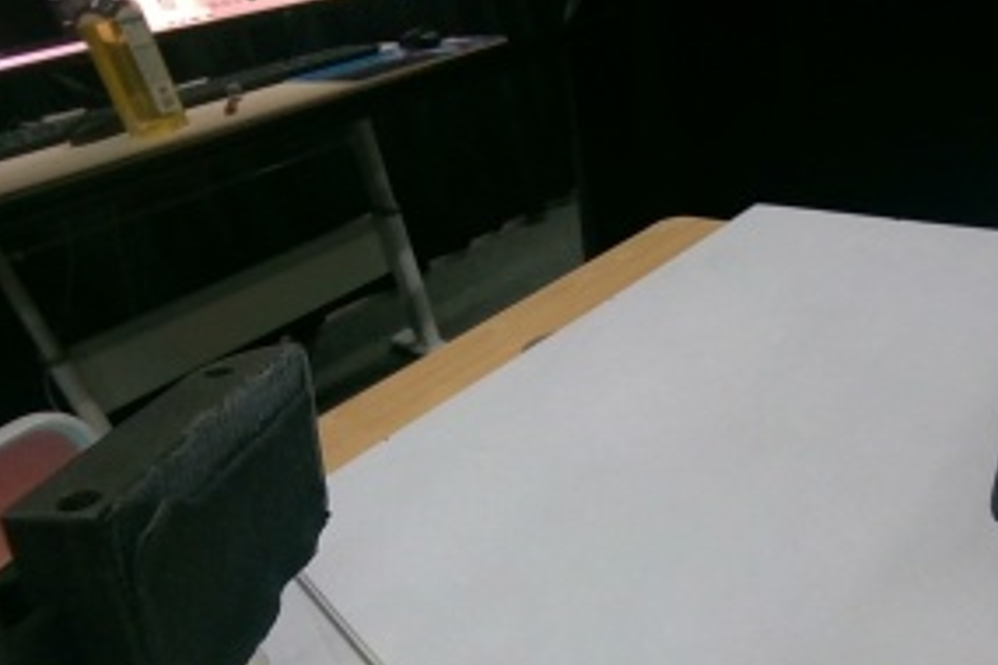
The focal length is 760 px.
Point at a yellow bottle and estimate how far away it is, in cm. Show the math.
Position in the image: (113, 29)
Endpoints: (104, 76), (154, 52)
Apparent size = √((154 − 104)² + (76 − 52)²) = 55 px
True size ≈ 7.7 cm
Distance from the camera = focal length × true size ÷ apparent size = 760 × 7.7 ÷ 55 = 106.4 cm
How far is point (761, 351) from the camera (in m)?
0.46
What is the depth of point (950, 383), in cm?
40.2
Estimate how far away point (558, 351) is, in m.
0.50
